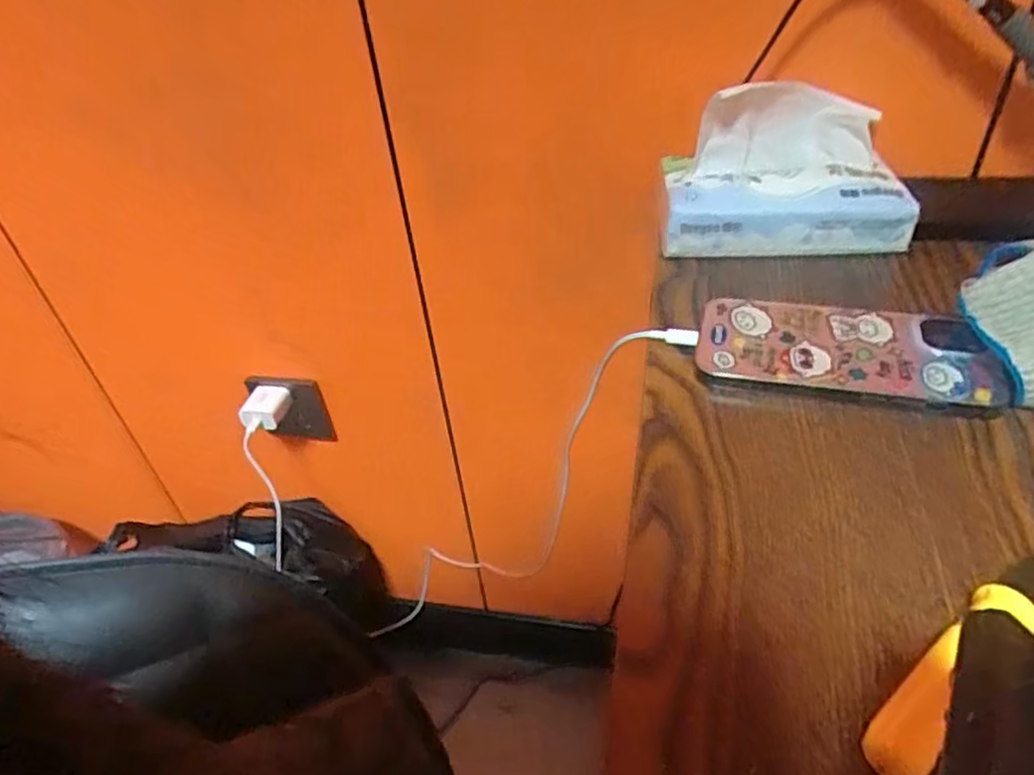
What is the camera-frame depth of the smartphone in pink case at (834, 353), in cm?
35.3
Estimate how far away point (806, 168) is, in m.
0.391
